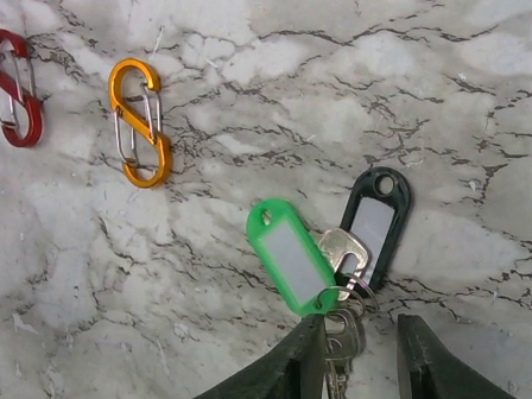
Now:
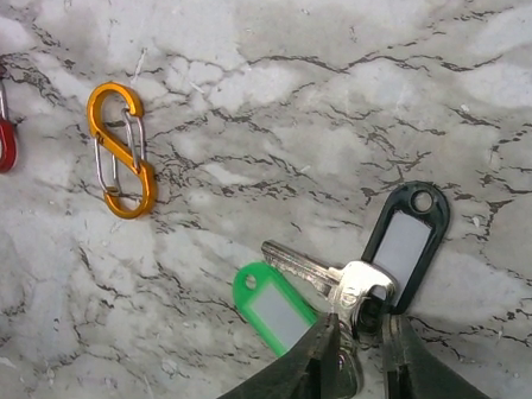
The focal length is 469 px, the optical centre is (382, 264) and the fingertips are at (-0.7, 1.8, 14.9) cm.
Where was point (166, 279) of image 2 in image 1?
[179, 246]
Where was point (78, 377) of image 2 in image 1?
[96, 341]
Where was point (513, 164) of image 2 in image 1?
[508, 129]
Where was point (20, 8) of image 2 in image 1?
out of view
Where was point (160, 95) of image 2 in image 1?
[177, 70]
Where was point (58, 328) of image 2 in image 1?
[78, 295]
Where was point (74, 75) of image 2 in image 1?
[96, 53]
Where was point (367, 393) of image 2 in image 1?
[368, 354]
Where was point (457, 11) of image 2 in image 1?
out of view
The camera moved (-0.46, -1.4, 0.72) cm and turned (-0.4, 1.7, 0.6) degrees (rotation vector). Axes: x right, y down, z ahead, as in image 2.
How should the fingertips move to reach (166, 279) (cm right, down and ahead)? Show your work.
Same point in image 1: (179, 246)
Lens distortion: small
Without the rotation = (179, 246) rotated by (0.4, -1.7, -0.6) degrees = (162, 245)
Shift in y = 245 - 279 = -34 px
Pixels from centre = 245 - 264 = -19 px
Depth = (focal length * move down - pixels from centre * move ahead) / shift = (469 * (-1.4) - (-19) * 0.72) / (-34) = (-656.6 - (-13.68)) / (-34) = -642.92 / (-34) = 18.9 cm
Right of the camera = (x - centre x) * depth / focal length = (166 - 382) * 18.9 / 469 = -8.7 cm
Down from the camera = (y - centre y) * depth / focal length = (279 - 264) * 18.9 / 469 = 0.6 cm
Offset = (right, down, depth) - fingertips = (-8.7, 0.6, 18.9) - (-0.7, 1.8, 14.9) = (-8.0, -1.2, 4.0) cm
Would the fingertips close on that exact spot? no
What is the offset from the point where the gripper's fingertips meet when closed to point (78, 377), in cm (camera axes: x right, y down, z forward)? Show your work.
Same point in image 1: (96, 341)
Lens distortion: small
Without the rotation = (96, 341) rotated by (0.4, -1.7, -0.6) degrees = (78, 342)
Shift in y = 342 - 377 = -35 px
Pixels from centre = 342 - 264 = 78 px
Depth = (focal length * move down - pixels from centre * move ahead) / shift = (469 * (-1.4) - 78 * 0.72) / (-35) = (-656.6 - 56.16) / (-35) = -712.76 / (-35) = 20.4 cm
Right of the camera ≈ -13.4 cm
Down from the camera ≈ 5.0 cm
Offset = (right, down, depth) - fingertips = (-13.4, 5.0, 20.4) - (-0.7, 1.8, 14.9) = (-12.7, 3.2, 5.5) cm
Would the fingertips close on that exact spot? no
